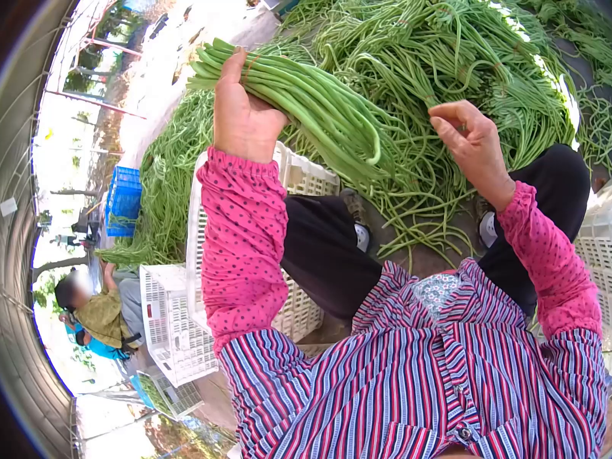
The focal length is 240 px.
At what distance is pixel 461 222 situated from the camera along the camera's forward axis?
61.8 cm

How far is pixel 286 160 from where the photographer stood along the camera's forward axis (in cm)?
53.8

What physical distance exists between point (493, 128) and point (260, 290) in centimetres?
33.7

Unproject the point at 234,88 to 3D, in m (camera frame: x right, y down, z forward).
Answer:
(-0.070, -0.129, 0.184)

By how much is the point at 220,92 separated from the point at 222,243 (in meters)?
0.148

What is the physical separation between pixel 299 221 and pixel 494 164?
303 mm

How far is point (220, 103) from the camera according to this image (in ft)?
0.592

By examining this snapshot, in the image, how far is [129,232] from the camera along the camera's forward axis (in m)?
1.900

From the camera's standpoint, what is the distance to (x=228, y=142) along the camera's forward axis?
0.188 meters

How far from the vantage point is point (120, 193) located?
63.81 inches

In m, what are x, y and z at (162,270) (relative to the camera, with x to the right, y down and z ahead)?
(-0.790, 0.218, 1.101)

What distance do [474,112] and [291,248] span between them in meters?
0.338

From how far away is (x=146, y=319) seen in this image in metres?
1.102

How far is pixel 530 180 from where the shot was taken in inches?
9.48

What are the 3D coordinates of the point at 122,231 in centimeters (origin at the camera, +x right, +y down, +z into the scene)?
(-188.8, 2.1, 186.7)

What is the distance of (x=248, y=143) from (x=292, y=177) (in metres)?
0.374

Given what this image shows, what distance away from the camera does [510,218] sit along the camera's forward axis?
0.186 m

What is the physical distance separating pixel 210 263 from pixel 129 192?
209.8 centimetres
